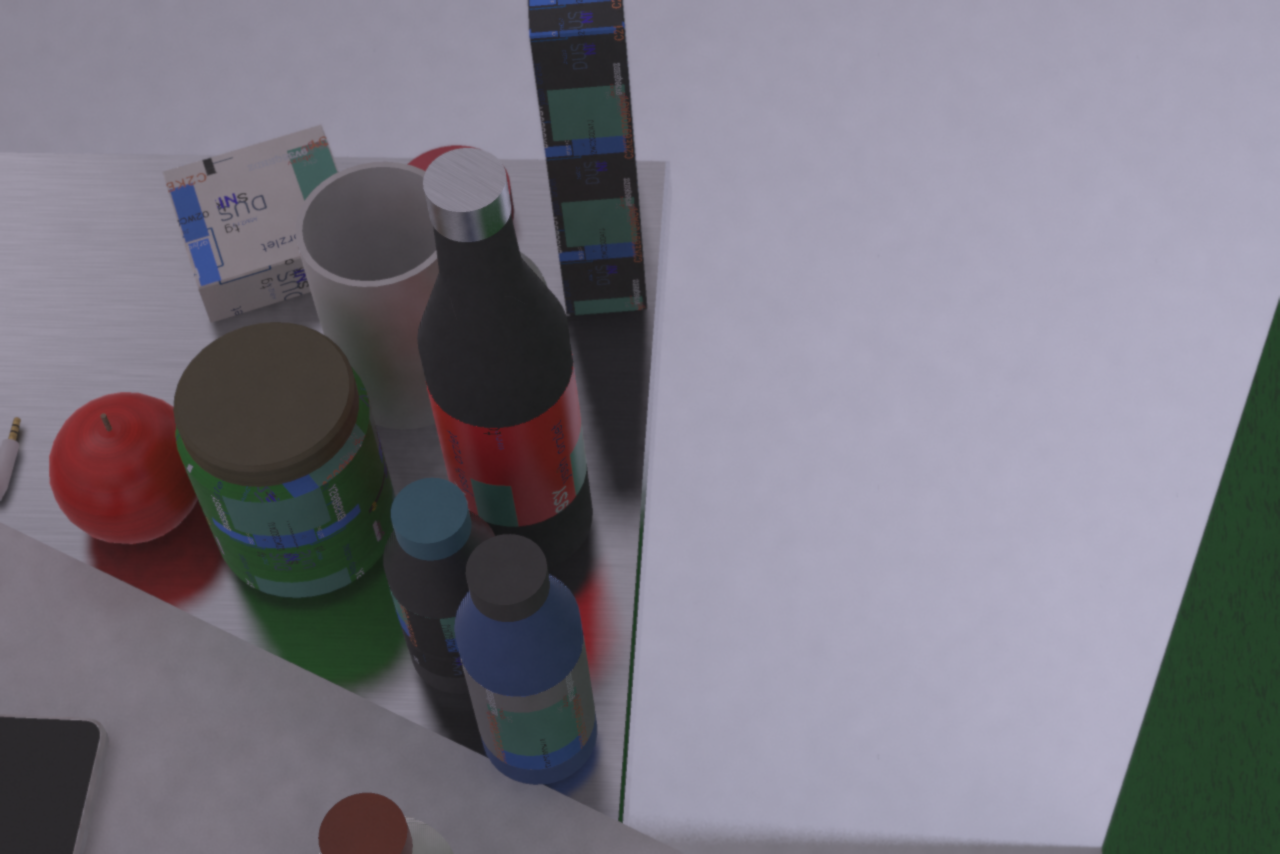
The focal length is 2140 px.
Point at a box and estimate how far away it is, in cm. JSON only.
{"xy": [589, 151], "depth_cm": 92.4}
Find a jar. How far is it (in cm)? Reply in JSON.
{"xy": [285, 458], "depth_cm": 85.8}
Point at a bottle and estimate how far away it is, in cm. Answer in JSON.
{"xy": [432, 574], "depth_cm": 84.0}
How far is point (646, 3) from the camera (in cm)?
234.4
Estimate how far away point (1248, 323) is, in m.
2.06
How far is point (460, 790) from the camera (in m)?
0.89
